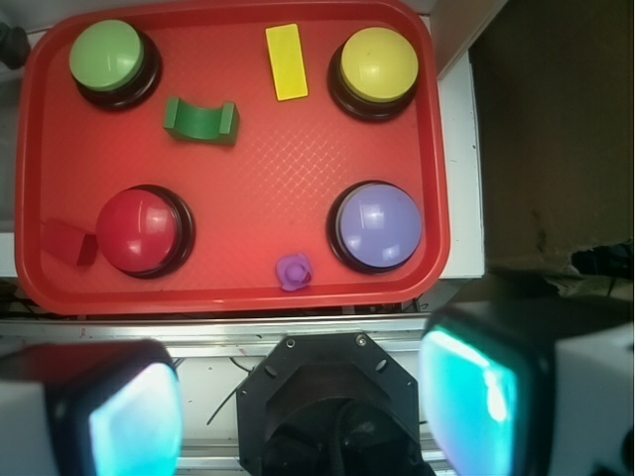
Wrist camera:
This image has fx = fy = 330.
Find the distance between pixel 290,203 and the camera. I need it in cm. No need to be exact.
31
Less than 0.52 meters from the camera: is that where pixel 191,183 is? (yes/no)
Yes
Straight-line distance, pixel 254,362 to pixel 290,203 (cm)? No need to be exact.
15
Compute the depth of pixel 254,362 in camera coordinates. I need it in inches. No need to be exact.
12
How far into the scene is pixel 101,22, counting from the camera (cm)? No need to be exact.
28
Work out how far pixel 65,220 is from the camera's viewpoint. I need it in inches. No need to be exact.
12
